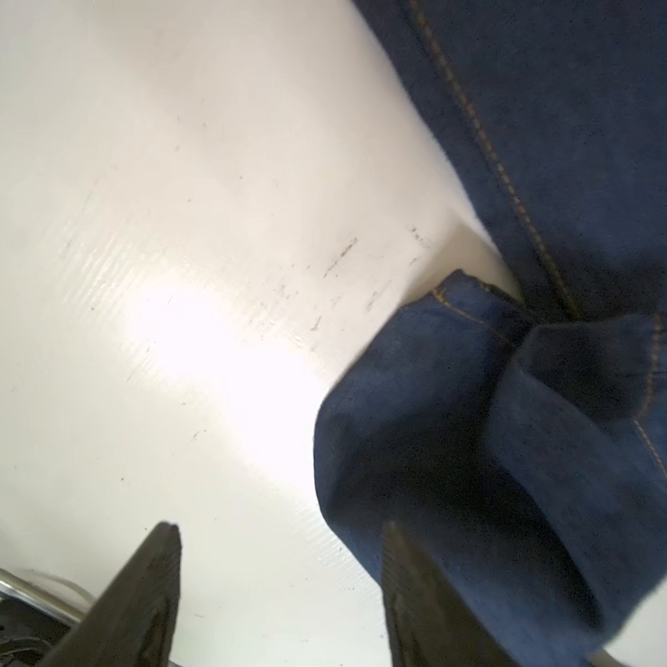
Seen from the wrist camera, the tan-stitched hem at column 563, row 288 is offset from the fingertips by 12 centimeters to the right.
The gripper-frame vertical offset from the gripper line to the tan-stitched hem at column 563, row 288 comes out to 3 centimeters up.
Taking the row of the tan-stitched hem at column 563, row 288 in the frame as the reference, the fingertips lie below it.
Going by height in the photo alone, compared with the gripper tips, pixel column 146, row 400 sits higher.
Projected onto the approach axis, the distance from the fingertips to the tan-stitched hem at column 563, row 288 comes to 9 centimeters.
